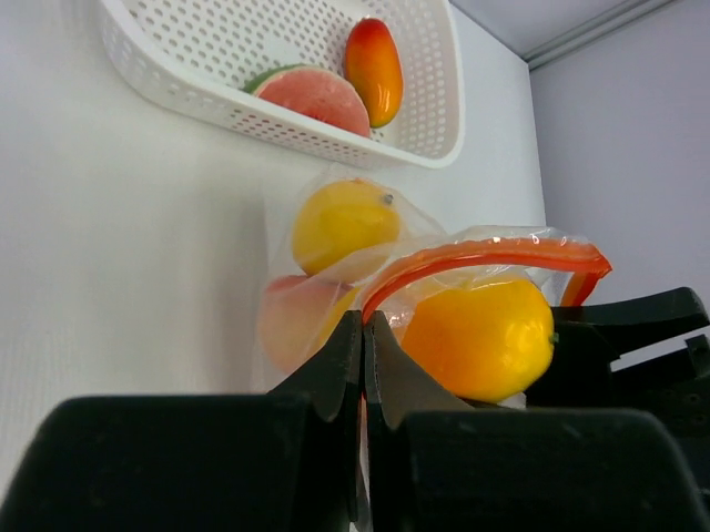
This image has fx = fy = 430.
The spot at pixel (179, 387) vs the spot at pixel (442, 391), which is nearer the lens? The spot at pixel (442, 391)
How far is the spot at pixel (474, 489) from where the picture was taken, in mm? 30 millimetres
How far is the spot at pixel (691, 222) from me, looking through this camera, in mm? 638 millimetres
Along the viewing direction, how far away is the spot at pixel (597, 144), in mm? 744 millimetres
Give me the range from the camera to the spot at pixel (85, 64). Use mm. 302 millimetres
